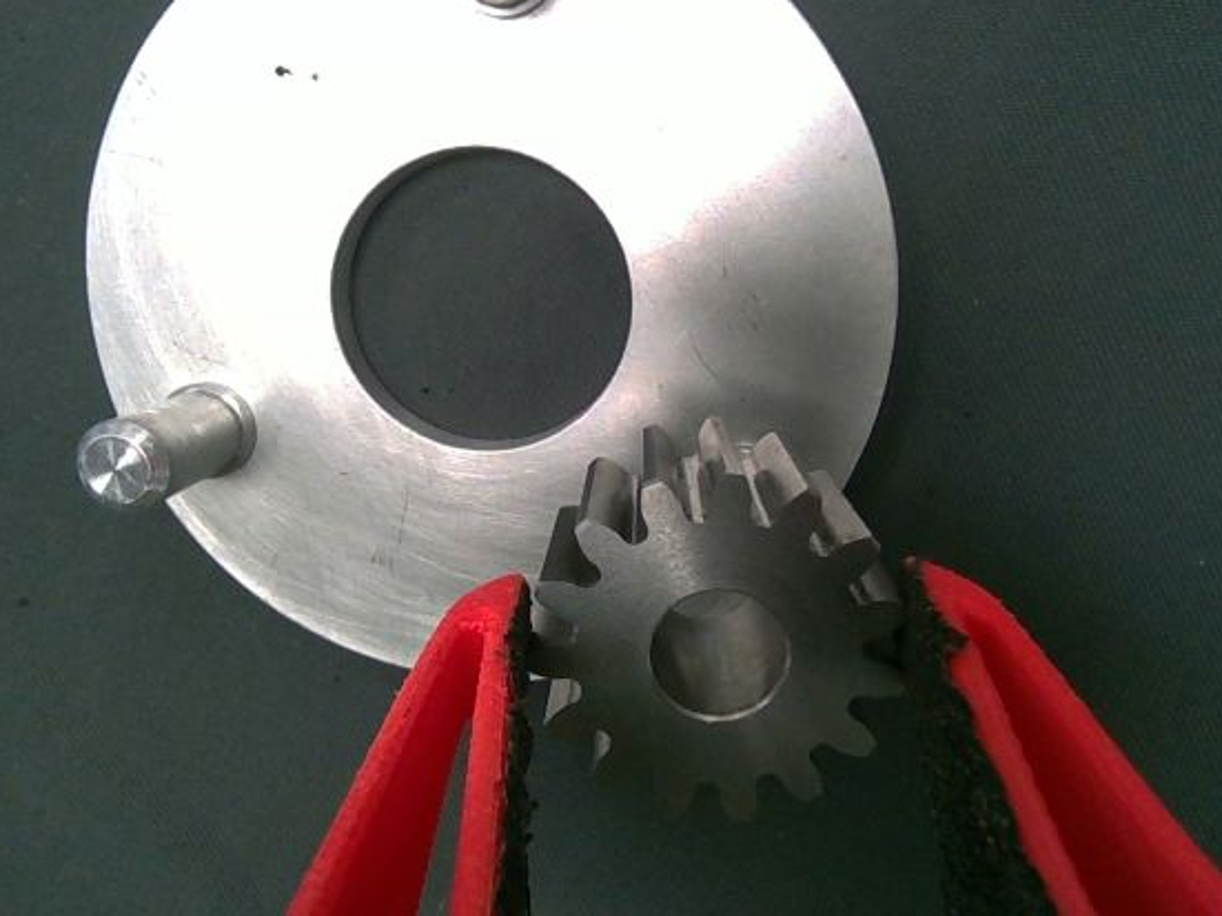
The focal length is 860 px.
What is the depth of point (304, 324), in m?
0.141
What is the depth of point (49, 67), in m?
0.143
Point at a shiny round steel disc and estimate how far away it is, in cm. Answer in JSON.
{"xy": [324, 60], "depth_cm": 13.3}
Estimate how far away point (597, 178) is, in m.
0.135
